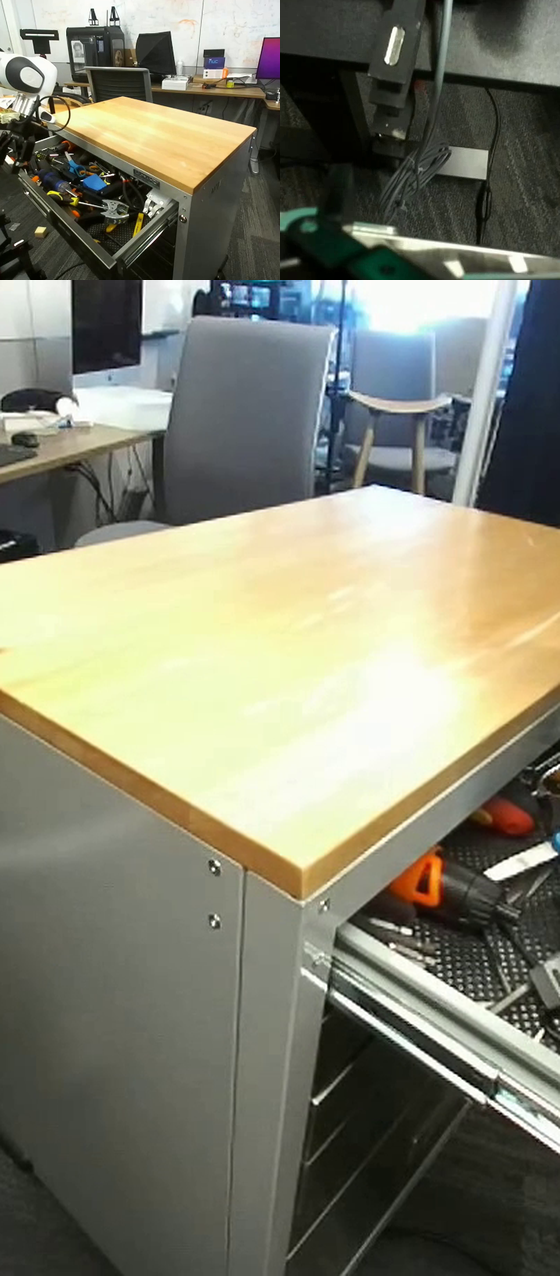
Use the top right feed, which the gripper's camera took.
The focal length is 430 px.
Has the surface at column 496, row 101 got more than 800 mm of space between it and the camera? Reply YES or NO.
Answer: YES
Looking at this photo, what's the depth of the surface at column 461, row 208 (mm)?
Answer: 1118 mm
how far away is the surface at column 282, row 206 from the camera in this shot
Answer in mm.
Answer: 1043 mm
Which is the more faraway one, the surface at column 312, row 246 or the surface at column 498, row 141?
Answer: the surface at column 498, row 141
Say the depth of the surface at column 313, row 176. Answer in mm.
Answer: 1066 mm
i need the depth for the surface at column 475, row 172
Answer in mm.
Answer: 1111 mm
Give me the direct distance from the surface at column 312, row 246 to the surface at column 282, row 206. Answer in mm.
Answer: 1007 mm
